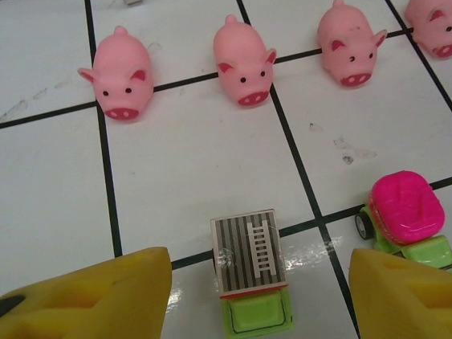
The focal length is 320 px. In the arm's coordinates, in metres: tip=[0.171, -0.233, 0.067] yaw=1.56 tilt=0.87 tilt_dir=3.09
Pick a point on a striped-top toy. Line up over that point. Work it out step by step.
Striped-top toy: at (247, 253)
Spot straight below the gripper: (255, 267)
Offset right in the picture ≈ -0.003 m
Offset up in the picture ≈ 0.006 m
Picture right, in the arm's axes = (cos(yaw), sin(yaw)) = (cos(1.56), sin(1.56)) = (0.011, 1.000)
Picture up, in the arm's axes = (-sin(yaw), cos(yaw)) = (-1.000, 0.011)
Move = offset right × picture right + offset up × picture up = -0.003 × (0.011, 1.000) + 0.006 × (-1.000, 0.011) = (-0.006, -0.003) m
Target = tip + move = (0.171, -0.233) + (-0.006, -0.003) = (0.165, -0.236) m
Length of the move = √((-0.006)² + (-0.003)²) = 0.007 m
Lined up to begin with (within 0.02 m)? 0.007 < 0.02, so yes
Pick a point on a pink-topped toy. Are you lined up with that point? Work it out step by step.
Pink-topped toy: at (405, 212)
Spot straight below the gripper: (255, 267)
Offset right in the picture ≈ 0.061 m
Offset up in the picture ≈ 0.022 m
Picture right, in the arm's axes = (cos(yaw), sin(yaw)) = (cos(1.56), sin(1.56)) = (0.011, 1.000)
Picture up, in the arm's axes = (-sin(yaw), cos(yaw)) = (-1.000, 0.011)
Move = offset right × picture right + offset up × picture up = 0.061 × (0.011, 1.000) + 0.022 × (-1.000, 0.011) = (-0.021, 0.061) m
Target = tip + move = (0.171, -0.233) + (-0.021, 0.061) = (0.150, -0.172) m
Length of the move = √((-0.021)² + 0.061²) = 0.065 m
Lined up (within 0.02 m)? 0.065 ≥ 0.02, so no
